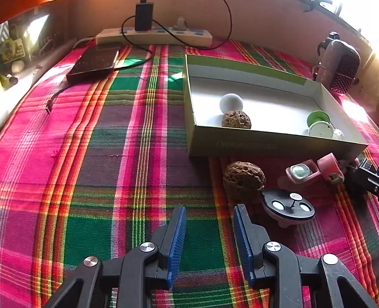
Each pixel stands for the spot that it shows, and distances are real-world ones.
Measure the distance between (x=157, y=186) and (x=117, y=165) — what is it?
0.04m

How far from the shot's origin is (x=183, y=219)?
0.10m

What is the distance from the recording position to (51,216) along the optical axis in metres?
0.11

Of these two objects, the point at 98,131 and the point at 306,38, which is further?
the point at 306,38

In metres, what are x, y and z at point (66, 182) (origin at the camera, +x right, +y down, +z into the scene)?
(-0.103, 0.022, 0.134)

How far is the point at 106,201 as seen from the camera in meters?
0.13

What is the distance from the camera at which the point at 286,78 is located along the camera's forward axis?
0.26 metres

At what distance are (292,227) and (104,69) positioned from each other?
0.954ft

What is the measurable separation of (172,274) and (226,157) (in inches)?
4.67

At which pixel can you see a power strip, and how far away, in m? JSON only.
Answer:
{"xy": [153, 36], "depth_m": 0.342}

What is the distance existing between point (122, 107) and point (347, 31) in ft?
2.45

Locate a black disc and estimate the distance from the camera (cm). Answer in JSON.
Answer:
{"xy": [288, 207], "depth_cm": 12.2}

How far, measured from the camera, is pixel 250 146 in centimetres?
15.8

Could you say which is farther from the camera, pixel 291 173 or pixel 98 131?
pixel 98 131

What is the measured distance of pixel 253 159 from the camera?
6.73 inches

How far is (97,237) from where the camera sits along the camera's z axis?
112mm

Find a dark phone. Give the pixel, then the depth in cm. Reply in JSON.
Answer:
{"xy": [94, 64], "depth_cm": 24.3}

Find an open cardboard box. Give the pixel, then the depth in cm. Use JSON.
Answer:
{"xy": [234, 145], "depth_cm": 15.6}

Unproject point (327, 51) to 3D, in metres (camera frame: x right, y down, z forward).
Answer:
(0.276, -0.219, 0.276)

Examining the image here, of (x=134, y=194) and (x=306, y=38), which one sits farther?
(x=306, y=38)

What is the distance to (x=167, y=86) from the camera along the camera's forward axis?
0.769ft
